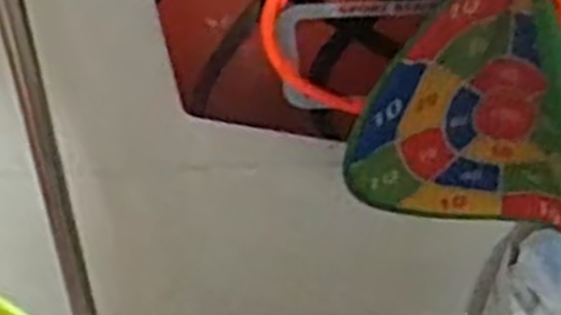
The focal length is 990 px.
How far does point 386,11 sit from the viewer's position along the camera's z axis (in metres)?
0.803

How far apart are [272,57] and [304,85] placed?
0.050m

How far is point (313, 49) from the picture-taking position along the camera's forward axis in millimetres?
833

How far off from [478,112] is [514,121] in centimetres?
4.0

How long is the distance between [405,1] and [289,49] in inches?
4.07

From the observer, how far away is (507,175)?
0.952 metres

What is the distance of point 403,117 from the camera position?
33.35 inches

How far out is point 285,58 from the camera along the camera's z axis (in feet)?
2.722

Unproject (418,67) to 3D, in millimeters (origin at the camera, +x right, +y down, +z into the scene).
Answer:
(111, -73, 791)

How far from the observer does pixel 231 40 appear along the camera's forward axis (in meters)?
0.845

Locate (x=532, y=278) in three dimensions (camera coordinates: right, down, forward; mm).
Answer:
(262, 126, 1003)

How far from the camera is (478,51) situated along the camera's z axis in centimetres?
80.2

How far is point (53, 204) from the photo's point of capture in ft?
2.717

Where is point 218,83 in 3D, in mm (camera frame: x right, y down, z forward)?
(-54, -66, 892)

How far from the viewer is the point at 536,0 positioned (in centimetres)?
76.7

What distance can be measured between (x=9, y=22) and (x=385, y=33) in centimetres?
29.0
